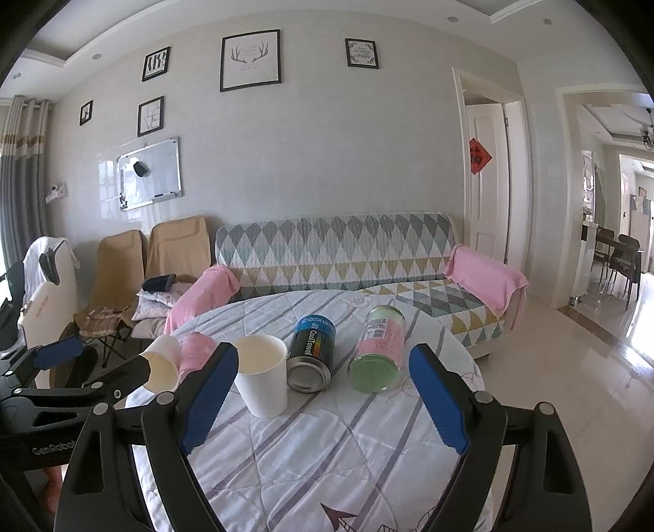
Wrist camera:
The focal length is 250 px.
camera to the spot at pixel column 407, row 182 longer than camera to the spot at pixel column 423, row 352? Yes.
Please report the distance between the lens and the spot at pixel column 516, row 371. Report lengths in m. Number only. 1.11
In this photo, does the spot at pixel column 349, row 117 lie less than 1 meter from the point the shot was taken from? No.
